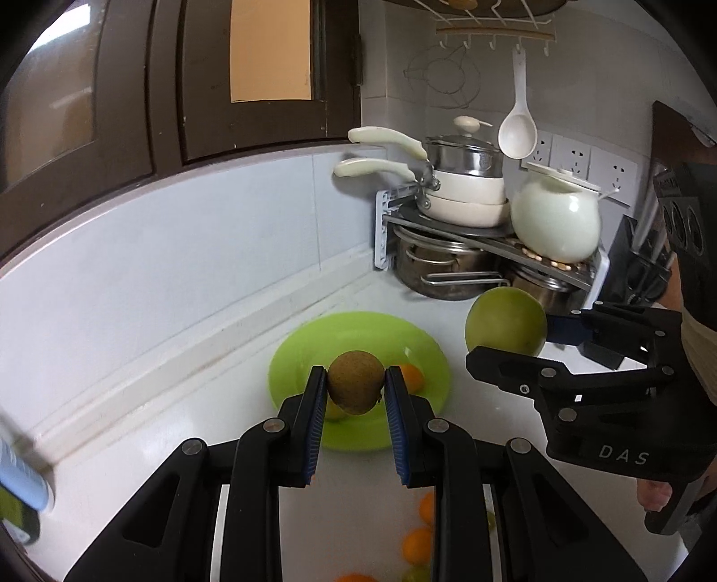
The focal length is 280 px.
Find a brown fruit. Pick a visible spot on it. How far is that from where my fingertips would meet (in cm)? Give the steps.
Where the fingertips would meet: pixel (355, 375), depth ≈ 13.1 cm
Brown fruit: pixel (354, 372), depth ≈ 10.9 cm
Forward = object depth - fingertip depth = 10.9 - 13.1 = -2.2 cm
Right of the fingertips ≈ 0.0 cm
Down from the fingertips ≈ -0.7 cm
Distance = √(forward² + right² + down²) = √((-2.2)² + 0.0² + (-0.7)²) = 2.3 cm
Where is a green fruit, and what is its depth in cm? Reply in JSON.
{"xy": [506, 320], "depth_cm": 11.5}
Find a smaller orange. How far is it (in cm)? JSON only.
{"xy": [414, 380], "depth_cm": 29.3}
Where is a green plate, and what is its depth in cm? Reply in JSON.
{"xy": [394, 340], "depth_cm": 37.6}
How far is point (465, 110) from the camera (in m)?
0.394
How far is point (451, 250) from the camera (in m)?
0.400
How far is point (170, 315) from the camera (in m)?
0.291
